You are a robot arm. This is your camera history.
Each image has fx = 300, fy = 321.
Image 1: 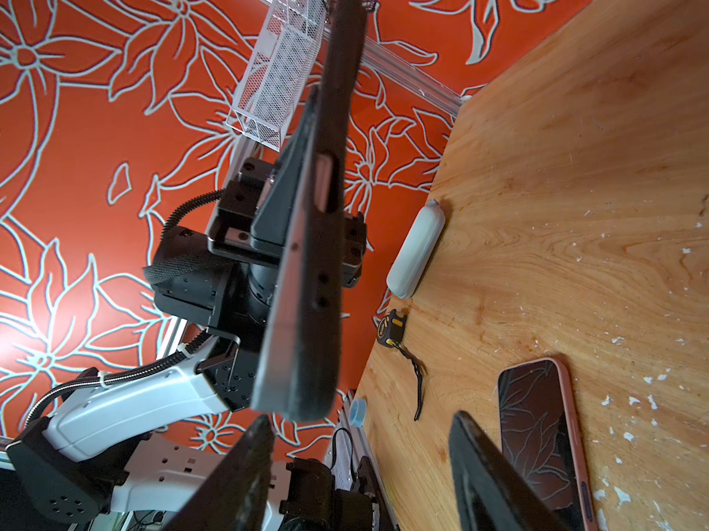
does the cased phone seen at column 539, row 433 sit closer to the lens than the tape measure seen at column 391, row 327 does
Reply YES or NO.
YES.
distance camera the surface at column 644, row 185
Approx. 245 millimeters.
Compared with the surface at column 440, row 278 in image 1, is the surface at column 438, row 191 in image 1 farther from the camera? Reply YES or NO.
YES.
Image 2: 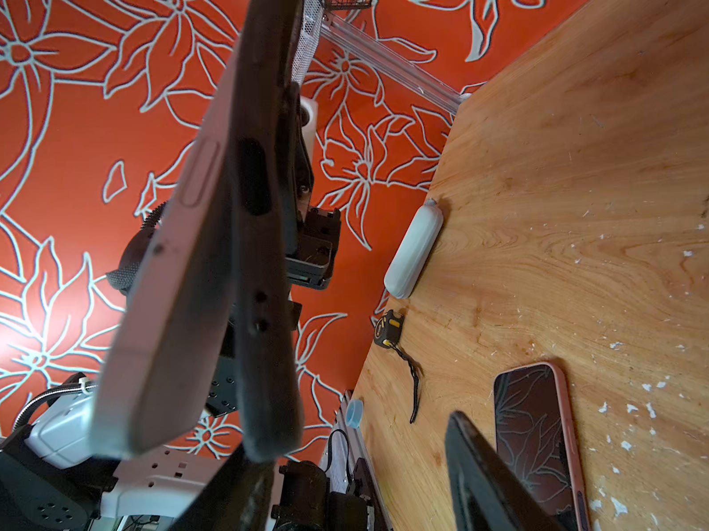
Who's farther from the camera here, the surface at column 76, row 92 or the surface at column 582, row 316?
The surface at column 76, row 92.
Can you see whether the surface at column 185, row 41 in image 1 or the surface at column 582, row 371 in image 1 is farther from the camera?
The surface at column 185, row 41 in image 1.
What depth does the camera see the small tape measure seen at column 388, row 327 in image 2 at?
Approx. 571 millimeters.
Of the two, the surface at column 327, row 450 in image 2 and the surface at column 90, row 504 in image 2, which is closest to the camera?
The surface at column 90, row 504 in image 2.
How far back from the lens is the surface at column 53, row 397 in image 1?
Approx. 318 millimeters.
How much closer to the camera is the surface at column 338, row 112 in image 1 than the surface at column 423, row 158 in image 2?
667 millimeters.
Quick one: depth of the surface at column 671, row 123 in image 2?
Approx. 235 millimeters.
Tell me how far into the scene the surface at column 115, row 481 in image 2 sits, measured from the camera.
Approx. 345 millimeters.
